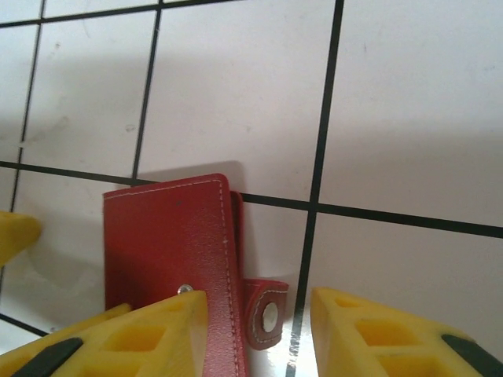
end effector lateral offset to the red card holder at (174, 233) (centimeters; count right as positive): -3.7
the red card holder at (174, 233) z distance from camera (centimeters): 14.1
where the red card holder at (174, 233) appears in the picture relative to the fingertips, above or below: above
